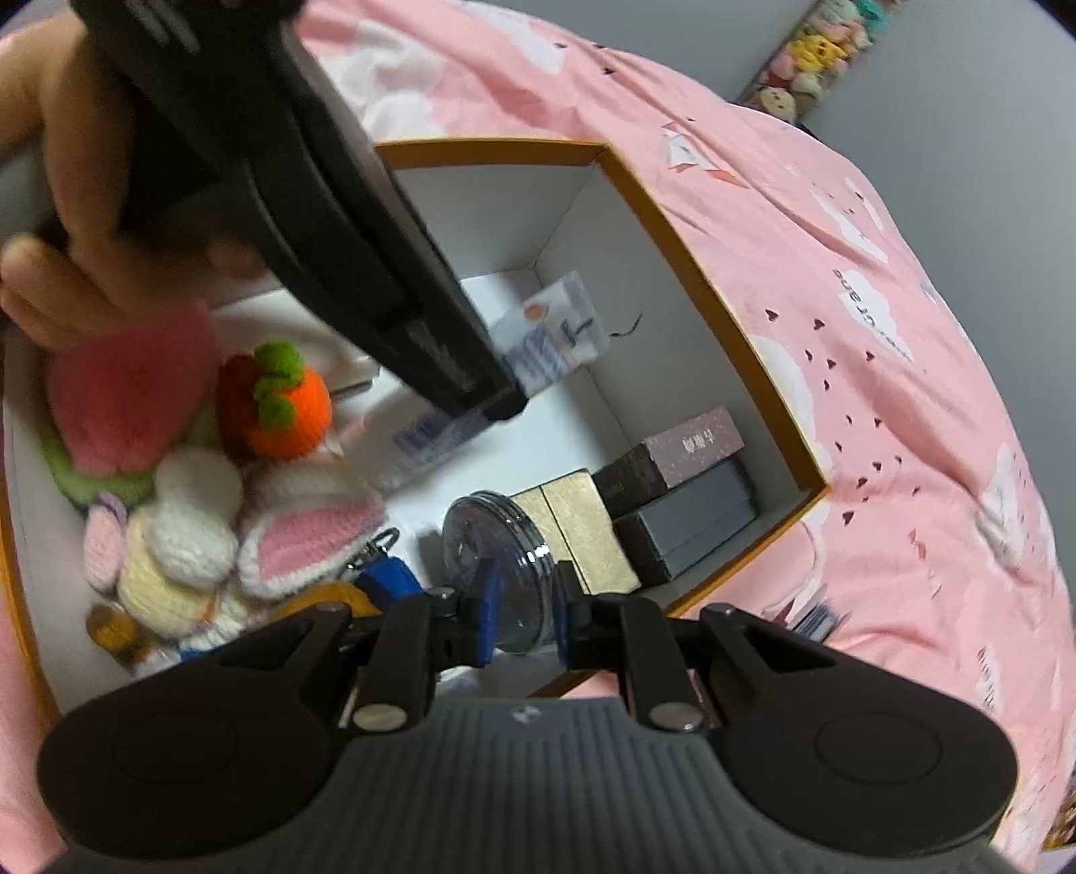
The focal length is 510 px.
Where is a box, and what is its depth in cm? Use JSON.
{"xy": [666, 459], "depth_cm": 20.7}
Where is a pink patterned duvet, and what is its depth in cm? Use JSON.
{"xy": [932, 538], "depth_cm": 40.3}
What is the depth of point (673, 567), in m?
0.20
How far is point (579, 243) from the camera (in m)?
0.29
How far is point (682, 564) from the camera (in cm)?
20.6
